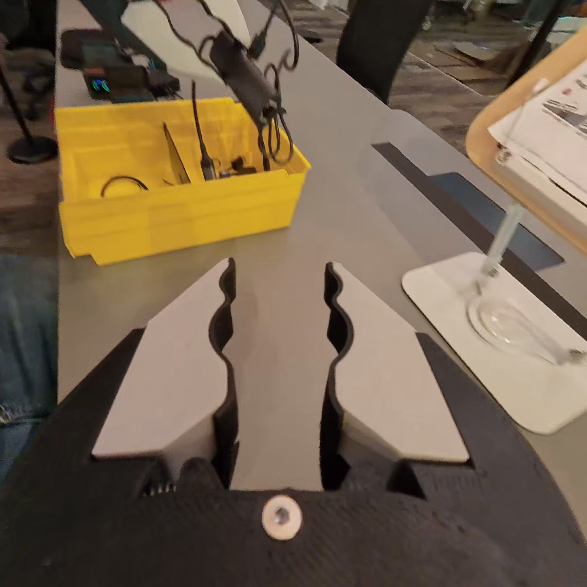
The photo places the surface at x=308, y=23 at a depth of 380.6cm.
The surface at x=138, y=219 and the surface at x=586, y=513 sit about 52.0cm from each other.
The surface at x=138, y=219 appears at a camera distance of 36.2cm.
